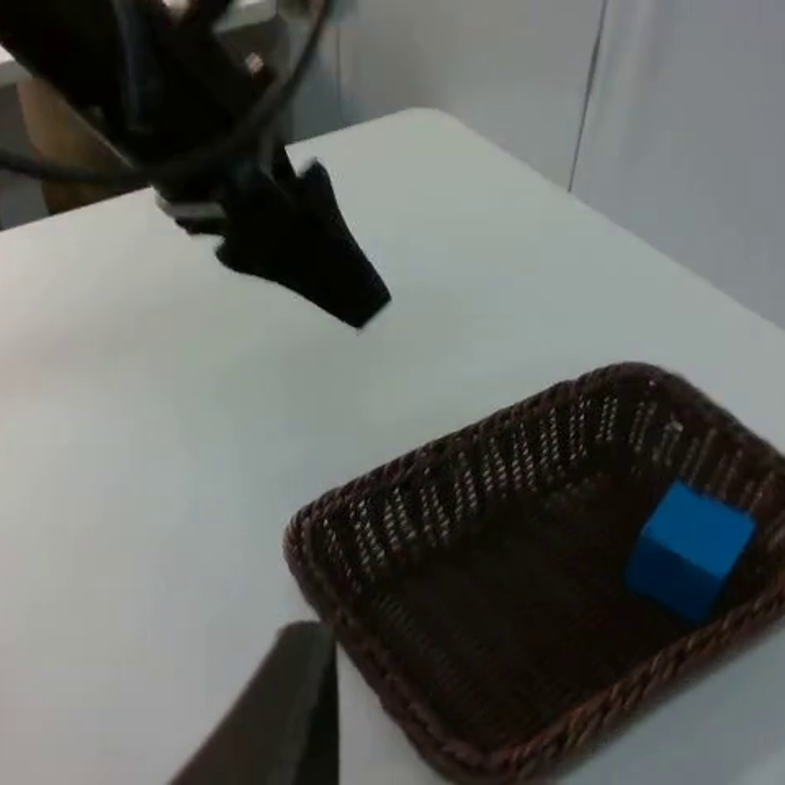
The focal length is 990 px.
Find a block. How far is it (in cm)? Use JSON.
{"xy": [694, 540], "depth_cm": 55.7}
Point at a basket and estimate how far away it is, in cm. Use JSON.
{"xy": [465, 565], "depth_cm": 60.6}
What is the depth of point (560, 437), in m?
0.645
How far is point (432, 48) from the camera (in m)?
1.022
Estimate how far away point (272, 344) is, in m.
0.759
